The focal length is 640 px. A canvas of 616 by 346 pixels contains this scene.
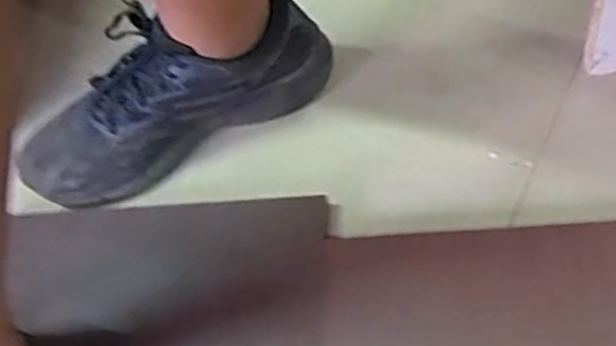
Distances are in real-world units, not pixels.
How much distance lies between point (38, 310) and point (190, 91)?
0.215 meters

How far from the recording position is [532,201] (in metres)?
0.525

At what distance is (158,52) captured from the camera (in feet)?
1.819

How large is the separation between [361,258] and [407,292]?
49mm

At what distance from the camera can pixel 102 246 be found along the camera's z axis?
0.586 meters

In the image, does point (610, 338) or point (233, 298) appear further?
point (233, 298)

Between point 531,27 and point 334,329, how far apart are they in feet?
1.207

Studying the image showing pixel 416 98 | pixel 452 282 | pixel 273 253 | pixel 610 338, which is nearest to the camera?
pixel 610 338

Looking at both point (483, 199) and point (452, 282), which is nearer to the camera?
point (452, 282)

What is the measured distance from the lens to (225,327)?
50.9cm

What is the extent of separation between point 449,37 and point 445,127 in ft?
0.385

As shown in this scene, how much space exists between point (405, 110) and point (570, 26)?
0.189 m

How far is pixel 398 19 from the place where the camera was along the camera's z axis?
672 millimetres

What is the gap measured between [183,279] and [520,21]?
1.345 ft

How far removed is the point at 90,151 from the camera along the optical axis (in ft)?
1.956

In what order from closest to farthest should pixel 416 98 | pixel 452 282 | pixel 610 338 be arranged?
pixel 610 338 < pixel 452 282 < pixel 416 98

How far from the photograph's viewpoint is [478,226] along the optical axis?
1.706 ft

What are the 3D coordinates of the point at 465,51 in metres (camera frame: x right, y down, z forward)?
(0.158, -0.121, 0.631)

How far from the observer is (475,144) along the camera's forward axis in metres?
0.564

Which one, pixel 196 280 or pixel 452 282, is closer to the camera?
pixel 452 282

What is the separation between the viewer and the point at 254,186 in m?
0.592

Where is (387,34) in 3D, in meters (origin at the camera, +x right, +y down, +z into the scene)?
(0.083, -0.140, 0.658)

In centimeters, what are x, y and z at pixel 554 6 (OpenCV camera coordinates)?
(25.4, -17.2, 63.7)
